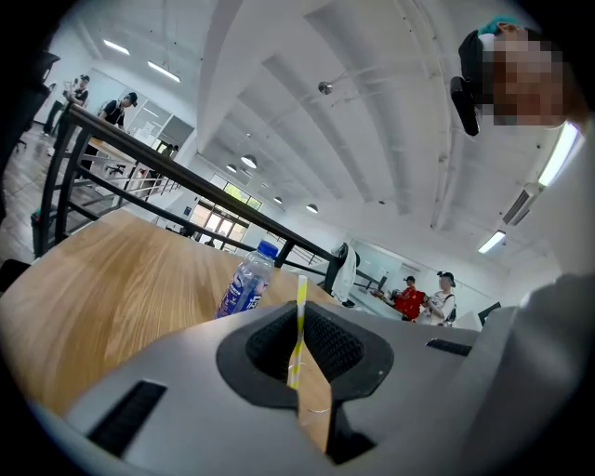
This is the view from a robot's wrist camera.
Estimate how far from the lens the surface at (387, 125) is.
=> 2.13 m
Along the viewing direction, how far away is the surface at (292, 215)?
=> 7.26 m
Which of these two is further from the camera: the surface at (331, 293), the surface at (386, 191)?
=> The surface at (386, 191)
Please determine whether the surface at (381, 225) is closer to the camera than the surface at (222, 228).
=> Yes
Along the viewing direction, how far away is the surface at (273, 212)?
=> 7.70 m
how far the surface at (273, 212) from the surface at (292, 215)
=> 1.17 m
Measure the surface at (387, 125) to the surface at (386, 191), straight line.
=> 2.41 m
Taking depth into account, what's the distance between the surface at (331, 293) and the surface at (381, 225)?
=> 4.97 m
